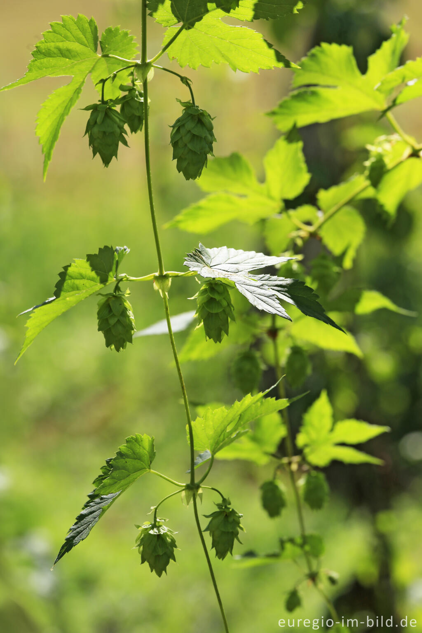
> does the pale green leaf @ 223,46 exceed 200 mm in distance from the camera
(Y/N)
Y.
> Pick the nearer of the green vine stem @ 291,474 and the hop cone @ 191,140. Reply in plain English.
Looks like the hop cone.
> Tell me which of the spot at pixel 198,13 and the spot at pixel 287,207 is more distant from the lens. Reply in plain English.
The spot at pixel 287,207 is more distant.
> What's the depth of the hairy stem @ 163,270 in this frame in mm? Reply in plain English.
441 mm.
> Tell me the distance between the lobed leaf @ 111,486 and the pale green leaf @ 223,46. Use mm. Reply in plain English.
I'd say 227 mm.
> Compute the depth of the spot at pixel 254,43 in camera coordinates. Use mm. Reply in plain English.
I'd say 435 mm.
